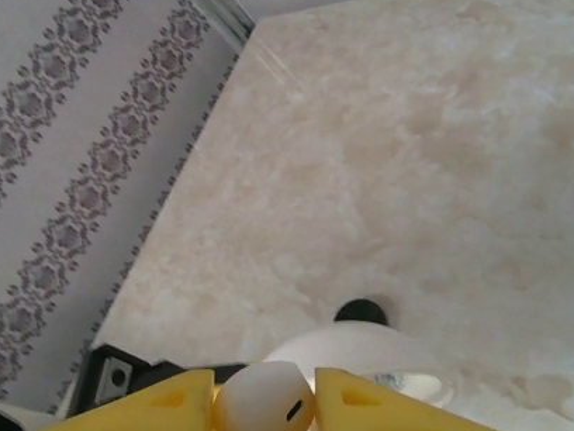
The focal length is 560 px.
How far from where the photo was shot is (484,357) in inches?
16.51

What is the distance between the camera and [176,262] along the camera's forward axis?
0.681 m

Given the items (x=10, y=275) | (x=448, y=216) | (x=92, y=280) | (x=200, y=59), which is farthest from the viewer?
(x=200, y=59)

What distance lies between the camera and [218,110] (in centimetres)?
79.5

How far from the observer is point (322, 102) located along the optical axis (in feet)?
2.188

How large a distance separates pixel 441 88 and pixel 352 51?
154mm

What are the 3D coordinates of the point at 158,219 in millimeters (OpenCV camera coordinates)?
(-176, 4, 750)

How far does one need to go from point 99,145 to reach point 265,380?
28.31 inches

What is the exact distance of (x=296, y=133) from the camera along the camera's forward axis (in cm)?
66.9

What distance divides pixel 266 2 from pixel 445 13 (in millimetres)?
312

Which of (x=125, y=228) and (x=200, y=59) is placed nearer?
(x=125, y=228)

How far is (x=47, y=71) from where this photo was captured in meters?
0.685

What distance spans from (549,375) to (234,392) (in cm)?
36.3

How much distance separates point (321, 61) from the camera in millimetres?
708

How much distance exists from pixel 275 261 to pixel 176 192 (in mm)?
233

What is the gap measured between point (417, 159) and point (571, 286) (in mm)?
188

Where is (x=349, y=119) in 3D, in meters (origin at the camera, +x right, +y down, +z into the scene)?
(0.070, -0.109, 0.627)

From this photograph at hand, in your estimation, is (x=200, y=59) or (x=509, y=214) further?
(x=200, y=59)

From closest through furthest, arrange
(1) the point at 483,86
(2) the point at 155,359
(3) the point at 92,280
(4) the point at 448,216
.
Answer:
1. (4) the point at 448,216
2. (1) the point at 483,86
3. (2) the point at 155,359
4. (3) the point at 92,280

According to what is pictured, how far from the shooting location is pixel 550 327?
15.84 inches

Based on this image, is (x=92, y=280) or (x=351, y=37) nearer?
(x=351, y=37)

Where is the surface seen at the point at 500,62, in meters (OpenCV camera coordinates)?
(0.207, -0.149, 0.540)

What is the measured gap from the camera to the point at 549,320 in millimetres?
405
